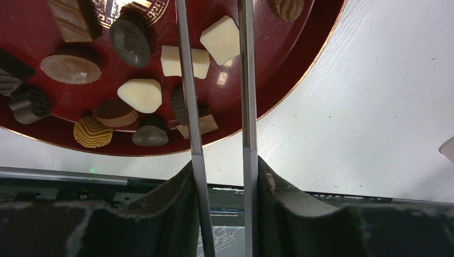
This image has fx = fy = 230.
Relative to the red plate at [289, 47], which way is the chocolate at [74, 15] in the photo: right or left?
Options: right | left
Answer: left
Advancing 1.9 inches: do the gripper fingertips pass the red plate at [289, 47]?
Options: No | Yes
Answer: No
